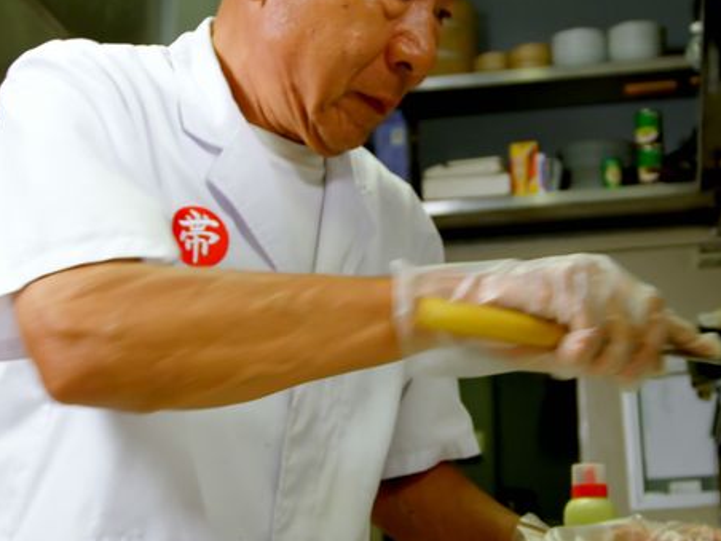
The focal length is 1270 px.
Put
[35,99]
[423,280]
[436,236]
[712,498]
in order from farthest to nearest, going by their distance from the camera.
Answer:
[712,498]
[436,236]
[35,99]
[423,280]

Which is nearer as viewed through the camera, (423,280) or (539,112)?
(423,280)

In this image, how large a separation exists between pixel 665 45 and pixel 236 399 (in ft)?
11.1

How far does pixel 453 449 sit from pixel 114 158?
2.13ft

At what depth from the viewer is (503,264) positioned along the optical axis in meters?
1.13

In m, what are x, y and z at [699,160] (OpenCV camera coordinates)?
(0.94, -0.31, 3.46)

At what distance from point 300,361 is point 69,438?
1.35ft

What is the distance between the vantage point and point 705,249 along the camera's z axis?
3.98 metres

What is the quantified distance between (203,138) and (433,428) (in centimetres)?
50

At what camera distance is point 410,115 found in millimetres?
4306

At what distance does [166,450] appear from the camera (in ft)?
4.52

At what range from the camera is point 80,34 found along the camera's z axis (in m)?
2.74

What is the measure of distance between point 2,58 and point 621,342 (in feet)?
7.41

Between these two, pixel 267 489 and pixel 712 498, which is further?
pixel 712 498

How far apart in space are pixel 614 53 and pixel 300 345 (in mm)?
3182

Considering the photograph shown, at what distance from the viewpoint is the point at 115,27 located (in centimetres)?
286

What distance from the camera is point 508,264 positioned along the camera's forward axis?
111 cm

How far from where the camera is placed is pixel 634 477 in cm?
408

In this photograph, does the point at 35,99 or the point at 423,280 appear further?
the point at 35,99

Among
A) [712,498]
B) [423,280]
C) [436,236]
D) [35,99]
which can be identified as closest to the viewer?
[423,280]

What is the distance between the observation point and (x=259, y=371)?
1062 mm

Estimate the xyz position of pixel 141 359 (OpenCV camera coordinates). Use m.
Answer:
(-0.18, 0.07, 1.06)

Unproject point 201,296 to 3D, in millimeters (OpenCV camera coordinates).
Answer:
(-128, 21, 1060)
